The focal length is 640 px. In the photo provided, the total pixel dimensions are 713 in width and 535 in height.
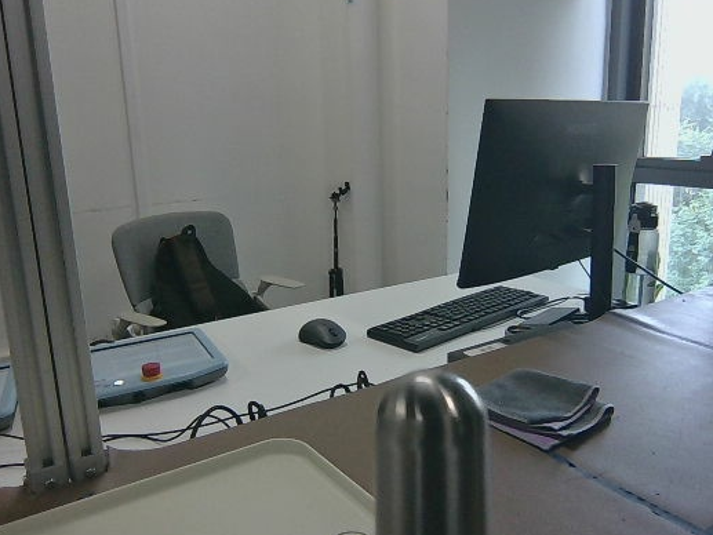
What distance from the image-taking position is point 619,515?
518mm

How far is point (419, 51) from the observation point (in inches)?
98.77

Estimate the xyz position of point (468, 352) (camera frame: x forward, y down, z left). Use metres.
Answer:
(0.998, 0.133, -0.175)

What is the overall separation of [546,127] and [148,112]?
1.937 metres

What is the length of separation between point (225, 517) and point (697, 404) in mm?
523

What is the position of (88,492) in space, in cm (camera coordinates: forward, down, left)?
(58.0, 20.1, 23.8)

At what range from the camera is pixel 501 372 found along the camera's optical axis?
0.819 metres

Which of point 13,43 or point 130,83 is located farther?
point 130,83

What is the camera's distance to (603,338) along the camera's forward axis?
3.052ft

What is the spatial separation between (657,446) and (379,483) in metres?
0.596

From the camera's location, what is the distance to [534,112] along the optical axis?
3.511ft

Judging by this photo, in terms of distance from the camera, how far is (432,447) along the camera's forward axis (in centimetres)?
11.6

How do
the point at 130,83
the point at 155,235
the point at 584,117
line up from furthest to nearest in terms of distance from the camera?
the point at 130,83
the point at 155,235
the point at 584,117

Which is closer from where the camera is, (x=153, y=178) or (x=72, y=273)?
(x=72, y=273)

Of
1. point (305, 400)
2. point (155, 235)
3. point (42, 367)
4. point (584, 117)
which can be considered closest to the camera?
point (42, 367)

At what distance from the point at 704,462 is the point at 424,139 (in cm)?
208.6

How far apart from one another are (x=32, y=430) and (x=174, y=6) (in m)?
2.396

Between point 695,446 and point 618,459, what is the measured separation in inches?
3.46

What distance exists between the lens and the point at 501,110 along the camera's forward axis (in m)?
1.020

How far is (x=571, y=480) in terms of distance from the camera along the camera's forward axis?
0.571m

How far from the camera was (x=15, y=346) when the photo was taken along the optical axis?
566 millimetres

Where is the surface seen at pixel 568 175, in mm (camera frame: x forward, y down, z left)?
(1178, -171, -395)

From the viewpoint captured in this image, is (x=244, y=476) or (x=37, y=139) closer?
(x=37, y=139)
